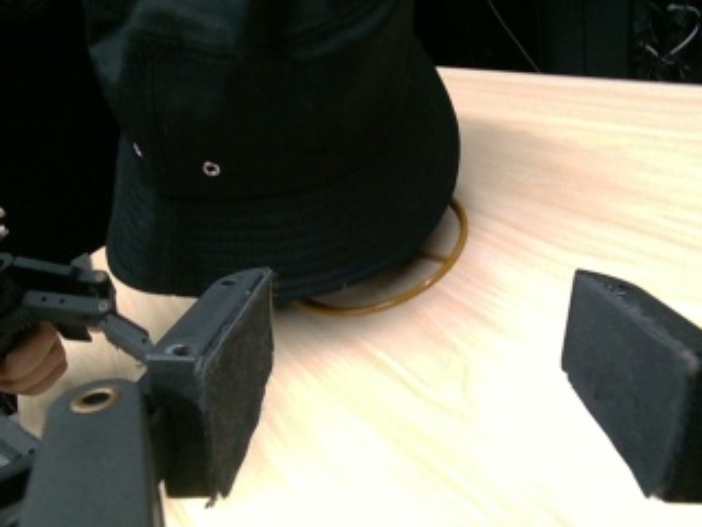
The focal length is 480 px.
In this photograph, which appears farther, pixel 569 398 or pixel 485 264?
pixel 485 264

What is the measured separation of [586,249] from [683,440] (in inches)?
10.68

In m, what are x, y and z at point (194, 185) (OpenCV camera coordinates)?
(-0.085, -0.042, 0.263)

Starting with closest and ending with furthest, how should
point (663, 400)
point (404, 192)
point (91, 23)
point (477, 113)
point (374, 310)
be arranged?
point (663, 400) < point (91, 23) < point (404, 192) < point (374, 310) < point (477, 113)

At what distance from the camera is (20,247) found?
3.592 feet

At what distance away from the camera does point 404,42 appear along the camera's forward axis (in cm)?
26.6

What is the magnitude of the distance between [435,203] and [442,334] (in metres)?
0.088

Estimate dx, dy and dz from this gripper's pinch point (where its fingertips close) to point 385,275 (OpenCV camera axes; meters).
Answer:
(0.013, 0.003, 0.252)

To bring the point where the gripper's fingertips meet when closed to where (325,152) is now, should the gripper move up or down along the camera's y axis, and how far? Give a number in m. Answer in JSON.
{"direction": "up", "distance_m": 0.067}

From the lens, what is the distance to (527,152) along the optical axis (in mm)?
421

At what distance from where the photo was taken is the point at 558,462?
8.65 inches

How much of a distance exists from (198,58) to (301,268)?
0.128 m

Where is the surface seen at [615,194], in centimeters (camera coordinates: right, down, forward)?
(19.4, -5.1, 34.0)

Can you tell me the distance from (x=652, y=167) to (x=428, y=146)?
178 millimetres

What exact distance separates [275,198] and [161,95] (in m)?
0.080

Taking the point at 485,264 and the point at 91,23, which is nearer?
the point at 91,23

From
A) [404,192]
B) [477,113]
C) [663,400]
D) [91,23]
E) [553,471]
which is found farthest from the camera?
[477,113]

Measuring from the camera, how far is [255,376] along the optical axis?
8.8 centimetres

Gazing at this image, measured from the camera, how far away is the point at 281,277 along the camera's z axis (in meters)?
0.291

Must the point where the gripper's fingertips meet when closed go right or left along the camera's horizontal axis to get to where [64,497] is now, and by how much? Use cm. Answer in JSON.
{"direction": "left", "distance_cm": 4.3}

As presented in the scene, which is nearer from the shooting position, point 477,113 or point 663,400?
point 663,400

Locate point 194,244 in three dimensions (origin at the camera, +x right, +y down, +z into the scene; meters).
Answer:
(-0.092, -0.011, 0.286)

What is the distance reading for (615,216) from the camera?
1.064 ft

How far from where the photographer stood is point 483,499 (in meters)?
0.220

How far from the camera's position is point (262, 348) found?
9.2 cm

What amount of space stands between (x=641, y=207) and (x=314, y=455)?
272mm

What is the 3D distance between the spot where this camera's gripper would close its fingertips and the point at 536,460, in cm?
16.1
